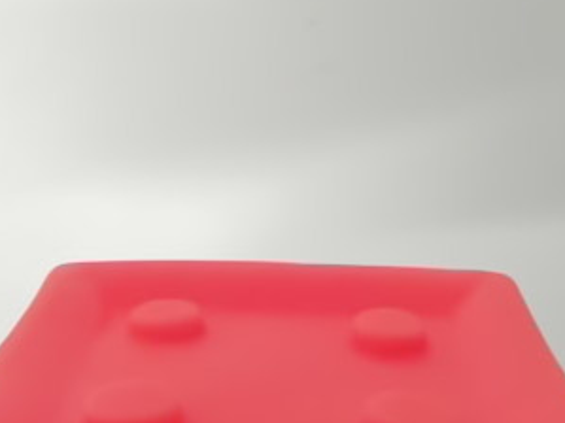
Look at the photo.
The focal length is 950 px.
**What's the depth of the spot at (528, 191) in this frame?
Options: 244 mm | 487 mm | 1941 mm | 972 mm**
244 mm

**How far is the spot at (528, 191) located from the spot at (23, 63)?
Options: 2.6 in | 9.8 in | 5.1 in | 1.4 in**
5.1 in

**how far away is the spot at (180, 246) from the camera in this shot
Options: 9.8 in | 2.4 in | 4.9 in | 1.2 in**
9.8 in

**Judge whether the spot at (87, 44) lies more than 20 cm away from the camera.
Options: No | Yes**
Yes

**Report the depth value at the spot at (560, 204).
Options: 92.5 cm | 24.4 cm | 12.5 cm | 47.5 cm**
24.4 cm

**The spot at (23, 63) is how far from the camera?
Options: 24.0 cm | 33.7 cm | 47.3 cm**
24.0 cm

